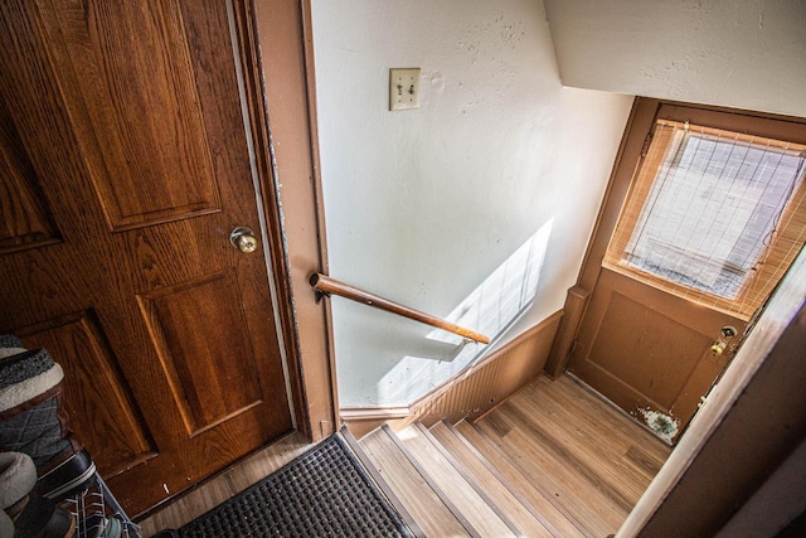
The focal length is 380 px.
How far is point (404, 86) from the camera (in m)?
1.202
